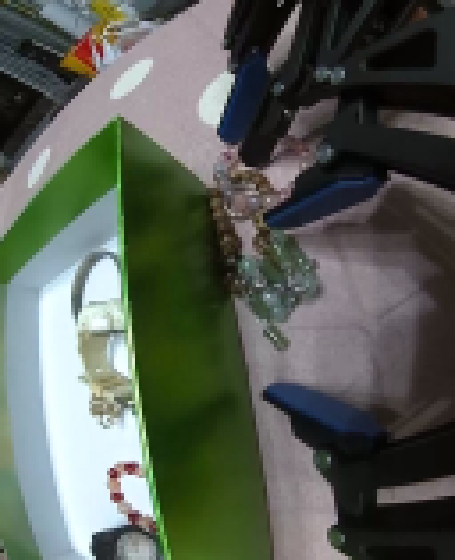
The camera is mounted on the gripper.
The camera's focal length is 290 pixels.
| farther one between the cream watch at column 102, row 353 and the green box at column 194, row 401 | the cream watch |
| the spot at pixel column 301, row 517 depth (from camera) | 10 centimeters |
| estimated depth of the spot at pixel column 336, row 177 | 8 centimeters |
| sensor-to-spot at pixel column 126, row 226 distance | 9 centimeters |
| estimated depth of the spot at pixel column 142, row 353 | 7 centimeters |
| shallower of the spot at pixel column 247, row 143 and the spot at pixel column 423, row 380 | the spot at pixel column 423, row 380 |
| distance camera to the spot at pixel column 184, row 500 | 6 centimeters |
